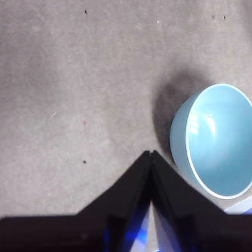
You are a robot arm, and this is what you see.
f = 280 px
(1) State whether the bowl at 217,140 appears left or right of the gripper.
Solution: right
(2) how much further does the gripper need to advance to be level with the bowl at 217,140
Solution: 0.209 meters
